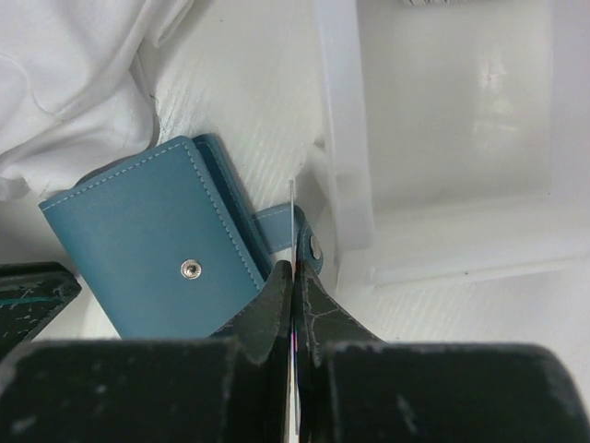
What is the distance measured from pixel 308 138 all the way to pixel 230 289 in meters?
0.076

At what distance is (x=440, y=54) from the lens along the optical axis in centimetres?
17.2

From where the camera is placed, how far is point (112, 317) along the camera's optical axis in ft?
0.588

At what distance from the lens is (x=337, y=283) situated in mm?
192

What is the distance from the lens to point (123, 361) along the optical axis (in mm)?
33

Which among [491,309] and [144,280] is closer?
[144,280]

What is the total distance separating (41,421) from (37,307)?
166mm

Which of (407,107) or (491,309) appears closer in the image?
(407,107)

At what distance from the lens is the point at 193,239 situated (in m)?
0.172

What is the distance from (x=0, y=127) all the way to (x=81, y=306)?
0.290 ft

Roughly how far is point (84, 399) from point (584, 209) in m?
0.227

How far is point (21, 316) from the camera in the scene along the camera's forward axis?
16.4 centimetres

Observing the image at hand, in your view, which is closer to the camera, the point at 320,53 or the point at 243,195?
the point at 320,53

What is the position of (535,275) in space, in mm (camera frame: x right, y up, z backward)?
(122, -27, -200)

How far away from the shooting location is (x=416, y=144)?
181mm

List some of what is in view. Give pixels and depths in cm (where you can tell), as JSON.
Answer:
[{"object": "small teal-blue fold-over card holder", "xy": [153, 249], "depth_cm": 17.2}, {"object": "small blue snap strap", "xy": [282, 225], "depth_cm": 18.5}, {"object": "clear rectangular plastic tray", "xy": [342, 120]}]

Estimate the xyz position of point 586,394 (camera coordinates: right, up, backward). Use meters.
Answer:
(0.164, -0.097, -0.220)

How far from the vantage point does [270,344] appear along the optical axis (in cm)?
7.3
